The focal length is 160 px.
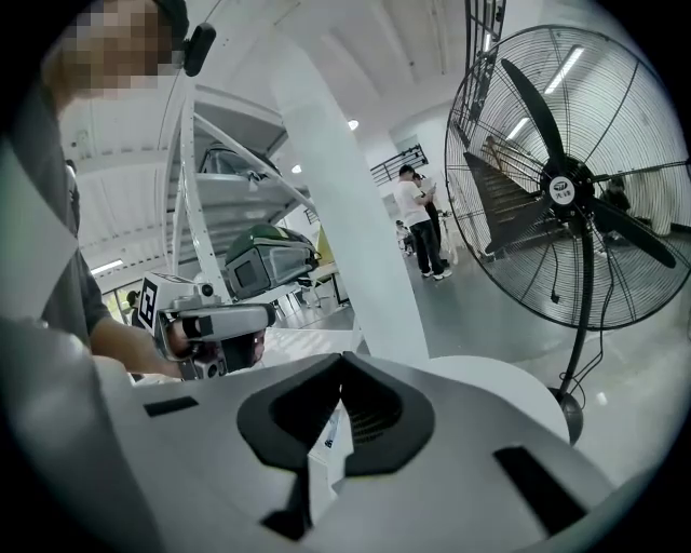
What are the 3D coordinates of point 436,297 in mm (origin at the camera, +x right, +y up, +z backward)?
(1090, -311, -1753)

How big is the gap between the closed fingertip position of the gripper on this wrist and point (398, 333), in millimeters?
640

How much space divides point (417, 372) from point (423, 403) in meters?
0.03

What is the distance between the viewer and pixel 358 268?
63.3cm

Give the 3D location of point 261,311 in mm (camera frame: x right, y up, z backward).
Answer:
(-82, -40, -147)

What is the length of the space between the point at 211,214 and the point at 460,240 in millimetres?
3570

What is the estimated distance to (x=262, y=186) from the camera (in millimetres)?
467

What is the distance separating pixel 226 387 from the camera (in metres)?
0.05

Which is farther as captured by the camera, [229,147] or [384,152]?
[384,152]

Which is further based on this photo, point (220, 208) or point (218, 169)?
point (220, 208)

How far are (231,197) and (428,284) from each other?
236.6 centimetres

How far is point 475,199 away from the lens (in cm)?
174.3

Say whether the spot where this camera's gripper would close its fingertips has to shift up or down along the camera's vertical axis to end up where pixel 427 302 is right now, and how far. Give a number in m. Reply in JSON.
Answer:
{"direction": "down", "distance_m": 0.313}

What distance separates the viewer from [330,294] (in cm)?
334.6

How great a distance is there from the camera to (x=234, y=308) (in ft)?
0.46

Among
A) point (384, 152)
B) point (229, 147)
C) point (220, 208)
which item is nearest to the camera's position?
point (229, 147)

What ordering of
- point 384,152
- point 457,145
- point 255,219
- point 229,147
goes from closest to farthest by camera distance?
1. point 229,147
2. point 255,219
3. point 457,145
4. point 384,152

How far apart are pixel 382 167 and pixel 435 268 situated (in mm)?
4351

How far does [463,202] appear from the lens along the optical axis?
78.52 inches

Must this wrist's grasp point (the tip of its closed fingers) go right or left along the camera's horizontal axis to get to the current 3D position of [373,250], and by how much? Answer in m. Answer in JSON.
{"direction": "right", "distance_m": 0.116}

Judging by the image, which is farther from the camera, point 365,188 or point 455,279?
point 455,279

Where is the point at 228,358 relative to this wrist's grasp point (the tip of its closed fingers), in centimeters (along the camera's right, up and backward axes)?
(-14.6, -6.1, -6.5)

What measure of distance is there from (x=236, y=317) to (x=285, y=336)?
116.0 centimetres

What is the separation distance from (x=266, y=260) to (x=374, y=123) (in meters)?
6.12

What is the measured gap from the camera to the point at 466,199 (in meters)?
1.90

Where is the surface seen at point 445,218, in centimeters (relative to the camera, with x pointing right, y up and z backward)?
(159.4, 83.2, -225.7)

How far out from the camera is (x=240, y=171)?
0.47m
